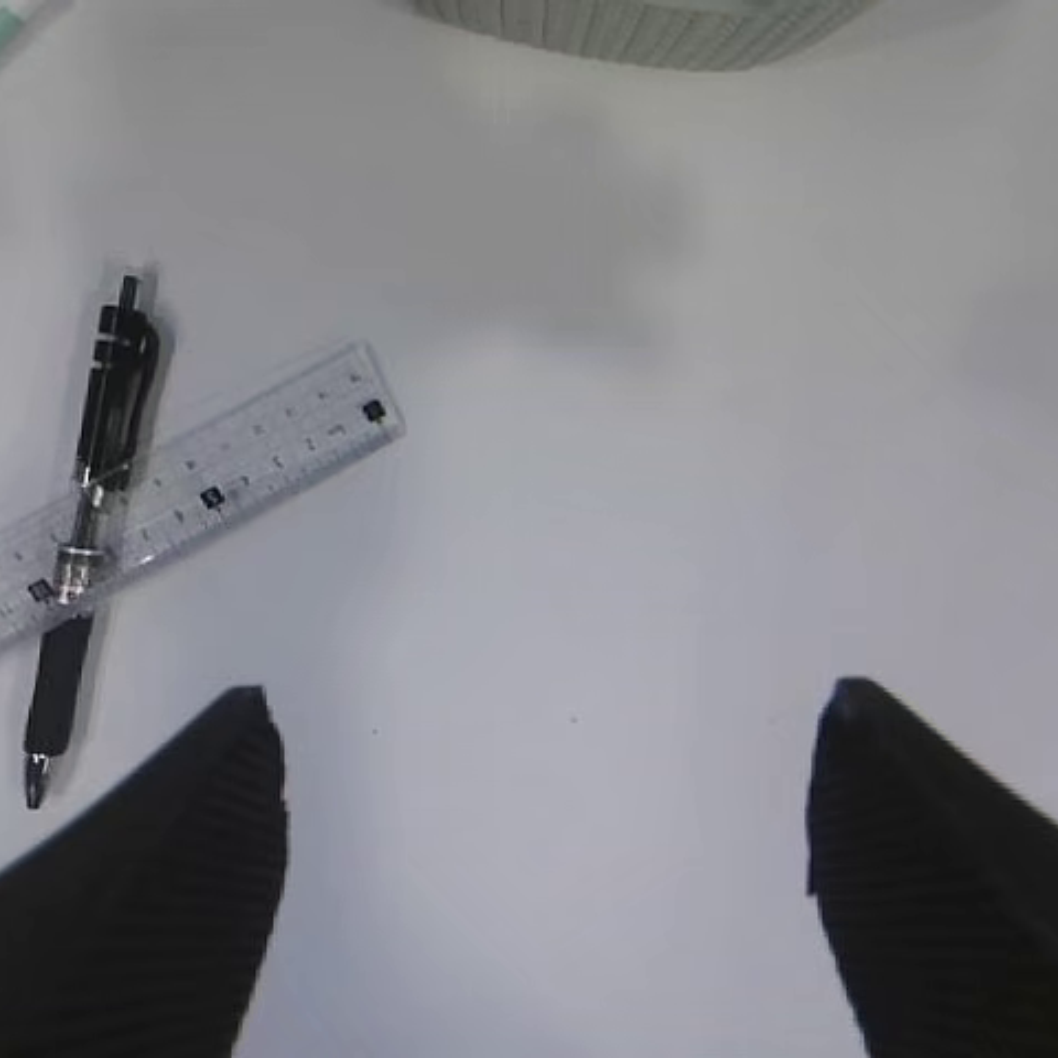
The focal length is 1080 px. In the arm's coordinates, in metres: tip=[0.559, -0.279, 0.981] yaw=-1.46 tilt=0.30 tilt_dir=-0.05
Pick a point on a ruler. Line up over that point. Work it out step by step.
Ruler: pixel (120, 532)
Spot straight below the gripper: (499, 491)
Error right in the picture ≈ -0.104 m
Error up in the picture ≈ -0.009 m
Picture right, in the arm's axes = (cos(yaw), sin(yaw)) = (cos(-1.46), sin(-1.46)) = (0.111, -0.994)
Picture up, in the arm's axes = (-sin(yaw), cos(yaw)) = (0.994, 0.111)
Move = error right × picture right + error up × picture up = -0.104 × (0.111, -0.994) + (-0.009) × (0.994, 0.111) = (-0.020, 0.102) m
Goal = tip + move = (0.559, -0.279) + (-0.020, 0.102) = (0.539, -0.177) m
Length of the move = √((-0.020)² + 0.102²) = 0.104 m
Lined up to begin with (within 0.02 m)? 0.104 ≥ 0.02, so no
